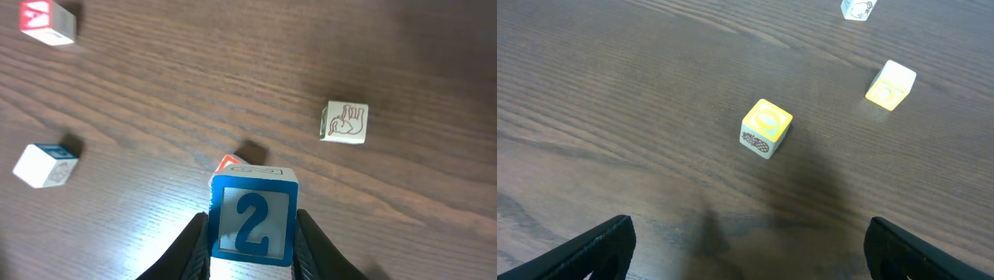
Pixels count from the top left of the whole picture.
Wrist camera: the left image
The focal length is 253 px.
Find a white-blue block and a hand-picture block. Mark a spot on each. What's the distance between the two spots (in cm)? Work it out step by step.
White-blue block: pixel (46, 165), depth ≈ 22.5 cm
Hand-picture block: pixel (343, 122), depth ≈ 19.4 cm
Gap in the image plane ≈ 25.8 cm
Depth gap = 22.5 - 19.4 = 3.1 cm
Total distance = sqrt(gap in the image plane^2 + depth gap^2) = sqrt(25.8^2 + 3.1^2) = 26.0 cm
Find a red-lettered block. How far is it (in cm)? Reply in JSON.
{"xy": [49, 19], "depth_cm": 23.3}
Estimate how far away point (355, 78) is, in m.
0.224
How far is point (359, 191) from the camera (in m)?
0.218
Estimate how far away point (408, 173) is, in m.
0.213
